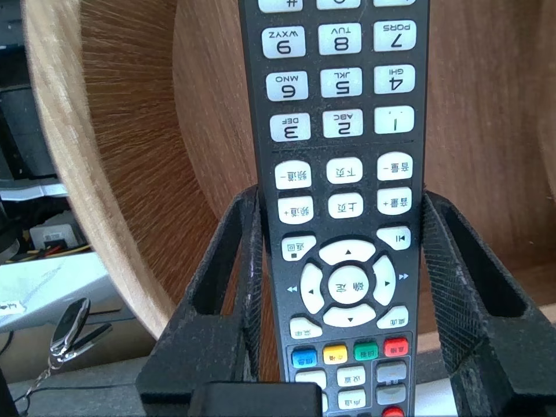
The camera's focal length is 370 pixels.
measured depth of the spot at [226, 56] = 24 cm
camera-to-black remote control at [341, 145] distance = 10 cm
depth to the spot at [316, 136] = 10 cm
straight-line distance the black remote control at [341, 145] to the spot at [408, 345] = 7 cm
